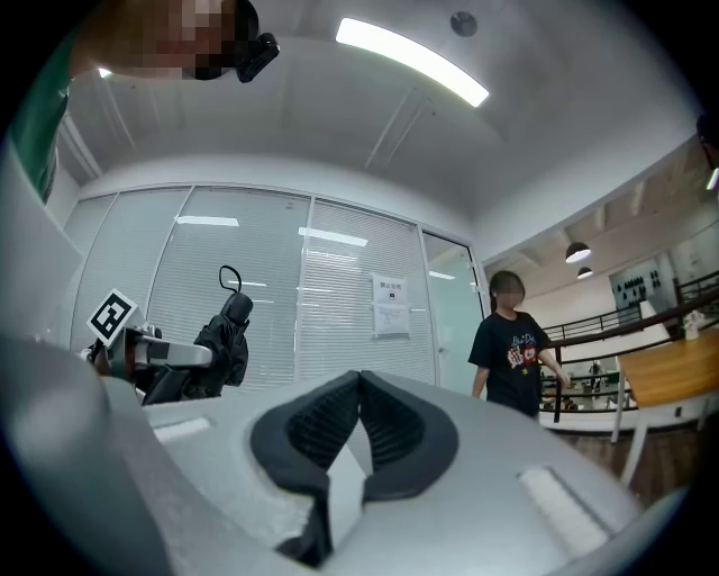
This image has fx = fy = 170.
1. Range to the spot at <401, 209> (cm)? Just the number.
172.0
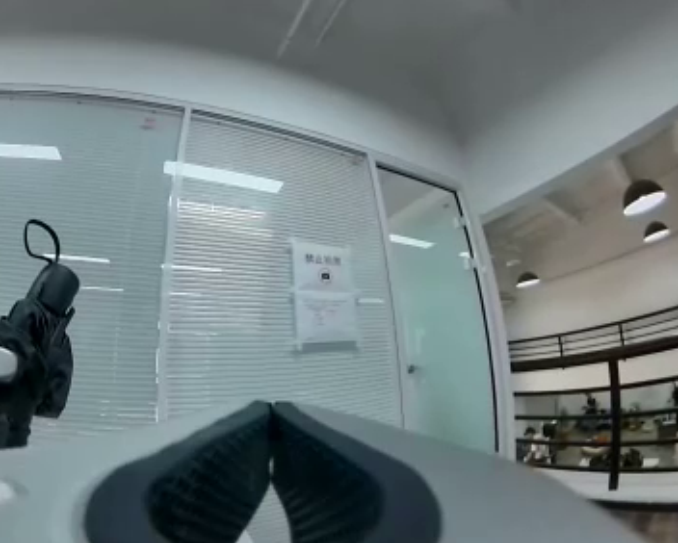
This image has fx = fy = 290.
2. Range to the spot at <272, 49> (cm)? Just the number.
163.1
